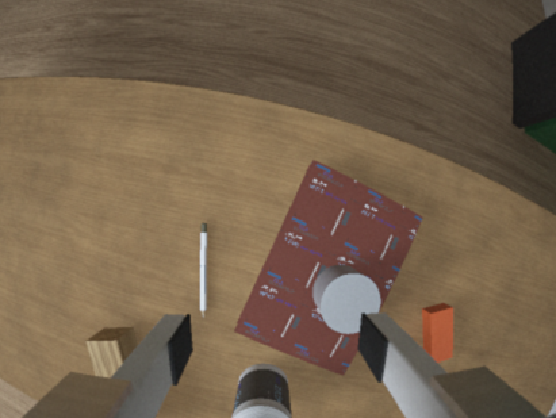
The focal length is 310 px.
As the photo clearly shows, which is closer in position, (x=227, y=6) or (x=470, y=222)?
(x=470, y=222)

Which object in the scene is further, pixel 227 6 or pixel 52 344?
pixel 227 6

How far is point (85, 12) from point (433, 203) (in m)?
1.55

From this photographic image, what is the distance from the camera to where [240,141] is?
0.35 metres

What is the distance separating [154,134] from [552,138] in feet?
4.96

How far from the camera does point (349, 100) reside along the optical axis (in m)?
1.06

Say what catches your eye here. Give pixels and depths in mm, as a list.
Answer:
- book [315,245]: 318 mm
- block [438,332]: 325 mm
- pencil [203,267]: 337 mm
- cylinder [345,298]: 265 mm
- bottle [261,414]: 241 mm

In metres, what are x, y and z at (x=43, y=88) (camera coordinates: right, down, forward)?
(-0.336, -0.192, 0.345)

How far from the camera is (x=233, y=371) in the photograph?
0.34m

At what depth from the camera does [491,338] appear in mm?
350

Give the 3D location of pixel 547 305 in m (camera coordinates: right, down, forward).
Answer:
(0.441, 0.134, 0.355)

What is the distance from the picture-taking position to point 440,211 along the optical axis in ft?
1.16

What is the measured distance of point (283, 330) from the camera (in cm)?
31.5

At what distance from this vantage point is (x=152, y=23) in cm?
104.8

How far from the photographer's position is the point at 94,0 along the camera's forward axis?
3.436ft

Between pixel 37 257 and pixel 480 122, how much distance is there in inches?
56.92

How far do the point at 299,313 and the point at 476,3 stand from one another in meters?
1.69
